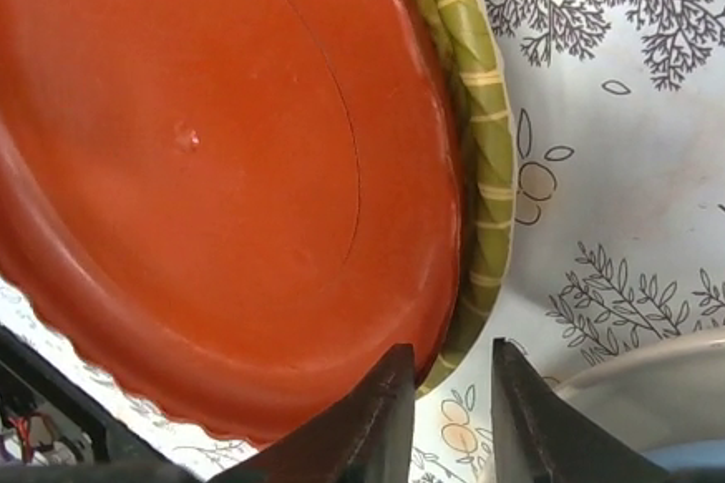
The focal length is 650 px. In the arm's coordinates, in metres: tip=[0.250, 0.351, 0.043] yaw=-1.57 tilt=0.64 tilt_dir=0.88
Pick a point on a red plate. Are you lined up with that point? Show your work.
Red plate: at (189, 126)
Going straight down, the gripper lands at: (458, 352)
Error right in the picture ≈ -0.081 m
Error up in the picture ≈ 0.042 m
Picture right, in the arm's axes = (cos(yaw), sin(yaw)) = (cos(-1.57), sin(-1.57)) = (0.001, -1.000)
Picture up, in the arm's axes = (-sin(yaw), cos(yaw)) = (1.000, 0.001)
Move = error right × picture right + error up × picture up = -0.081 × (0.001, -1.000) + 0.042 × (1.000, 0.001) = (0.042, 0.081) m
New position = tip + move = (0.250, 0.351) + (0.042, 0.081) = (0.292, 0.432) m
Distance to move = √(0.042² + 0.081²) = 0.091 m
Lined up (within 0.02 m)? 0.091 ≥ 0.02, so no
